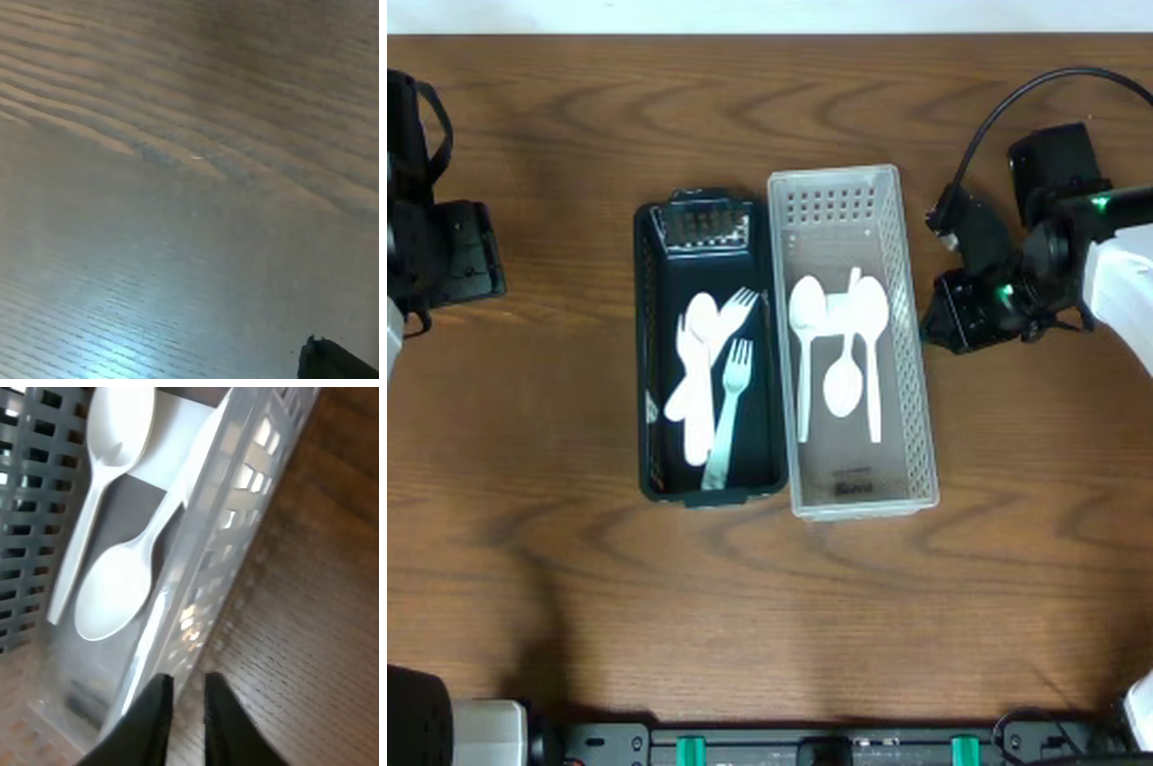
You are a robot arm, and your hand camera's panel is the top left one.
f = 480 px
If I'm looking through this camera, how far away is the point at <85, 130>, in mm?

314 millimetres from the camera.

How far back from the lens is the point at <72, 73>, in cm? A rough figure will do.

Maybe 31 centimetres.

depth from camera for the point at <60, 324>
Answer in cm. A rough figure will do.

Somewhere near 31 centimetres.

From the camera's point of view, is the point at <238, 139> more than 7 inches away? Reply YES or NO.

YES.

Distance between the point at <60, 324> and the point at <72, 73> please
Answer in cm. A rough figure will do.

Approximately 17 centimetres.

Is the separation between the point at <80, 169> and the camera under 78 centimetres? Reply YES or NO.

YES.

